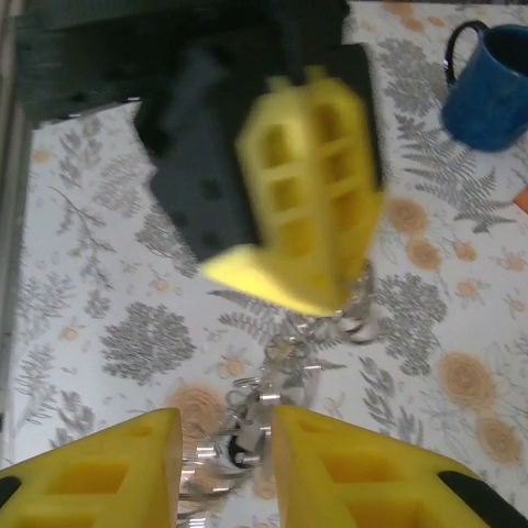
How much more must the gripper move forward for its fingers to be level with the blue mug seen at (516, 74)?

32.2 cm

